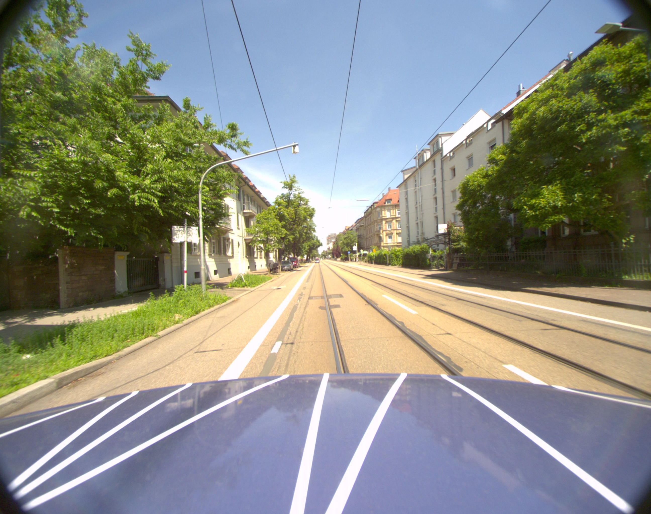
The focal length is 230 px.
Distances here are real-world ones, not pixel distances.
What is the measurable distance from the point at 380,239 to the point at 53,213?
6479 cm

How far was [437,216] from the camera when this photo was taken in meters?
33.1

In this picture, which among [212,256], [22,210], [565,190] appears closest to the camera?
[22,210]

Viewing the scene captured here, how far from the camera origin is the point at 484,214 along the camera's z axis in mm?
12623

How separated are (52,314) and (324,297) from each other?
9.43 meters

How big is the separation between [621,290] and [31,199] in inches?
701

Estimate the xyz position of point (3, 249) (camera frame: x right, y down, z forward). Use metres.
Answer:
(-9.89, -0.30, 6.98)

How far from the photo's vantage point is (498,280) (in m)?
12.4

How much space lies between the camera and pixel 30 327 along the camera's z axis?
249 inches

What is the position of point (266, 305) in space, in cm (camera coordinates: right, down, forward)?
(-236, 180, 896)

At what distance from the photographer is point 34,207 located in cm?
607

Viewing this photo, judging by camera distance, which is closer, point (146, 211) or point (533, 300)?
point (533, 300)

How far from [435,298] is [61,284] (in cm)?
1324

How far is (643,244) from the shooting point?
31.4ft

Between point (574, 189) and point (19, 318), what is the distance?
64.3ft

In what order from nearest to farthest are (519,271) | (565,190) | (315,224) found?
(565,190) < (519,271) < (315,224)

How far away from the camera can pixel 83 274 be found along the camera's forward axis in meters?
8.51

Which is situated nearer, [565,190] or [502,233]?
[565,190]

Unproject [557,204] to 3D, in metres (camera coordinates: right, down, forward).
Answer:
(8.31, -1.97, 8.22)

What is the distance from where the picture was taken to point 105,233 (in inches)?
326

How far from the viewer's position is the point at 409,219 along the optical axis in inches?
1653

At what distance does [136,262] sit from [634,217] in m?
24.5

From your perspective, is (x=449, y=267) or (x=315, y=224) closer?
(x=449, y=267)
